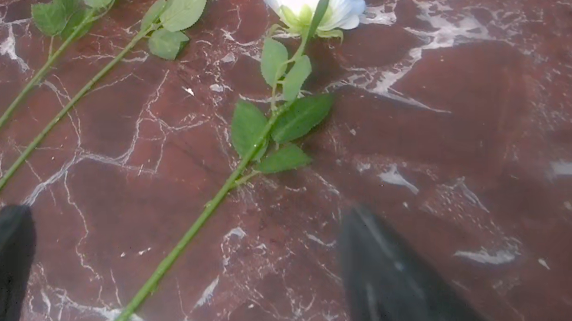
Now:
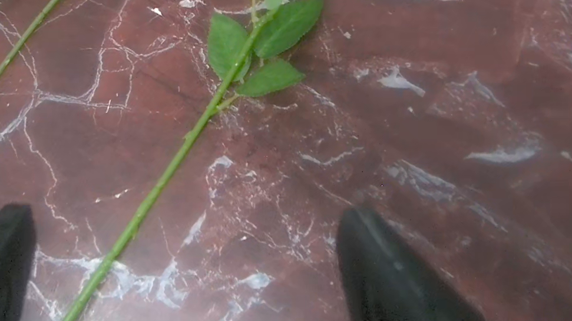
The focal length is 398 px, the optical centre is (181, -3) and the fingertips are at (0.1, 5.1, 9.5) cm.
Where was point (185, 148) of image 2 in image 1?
[205, 215]
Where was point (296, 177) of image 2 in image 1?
[301, 255]
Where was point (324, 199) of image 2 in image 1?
[326, 278]
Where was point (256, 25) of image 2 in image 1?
[274, 113]
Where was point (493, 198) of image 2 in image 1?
[477, 295]
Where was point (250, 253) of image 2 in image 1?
out of view
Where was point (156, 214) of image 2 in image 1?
[174, 274]
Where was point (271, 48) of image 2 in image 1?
[286, 135]
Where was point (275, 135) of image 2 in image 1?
[285, 214]
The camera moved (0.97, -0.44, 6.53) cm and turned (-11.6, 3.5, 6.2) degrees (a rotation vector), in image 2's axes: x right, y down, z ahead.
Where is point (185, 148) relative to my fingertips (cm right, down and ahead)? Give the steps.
In image 1: (205, 215)
Lens distortion: small, but non-square pixels can throw off triangulation
Depth by eye: about 27.4 cm
Right of the camera: about 0.3 cm
Down from the camera: about 9.7 cm
Offset = (right, down, depth) - fingertips = (0.3, 9.7, 27.4) - (0.1, 5.1, 9.5) = (0.2, 4.6, 17.9) cm
Between the fingers? no
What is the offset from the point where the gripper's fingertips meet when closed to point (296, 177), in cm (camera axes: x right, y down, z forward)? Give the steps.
In image 1: (301, 255)
Lens distortion: small, but non-square pixels can throw off triangulation
Depth by eye: about 25.1 cm
Right of the camera: about 7.3 cm
Down from the camera: about 10.7 cm
Offset = (right, down, depth) - fingertips = (7.3, 10.7, 25.1) - (0.1, 5.1, 9.5) = (7.2, 5.6, 15.6) cm
Between the fingers? no
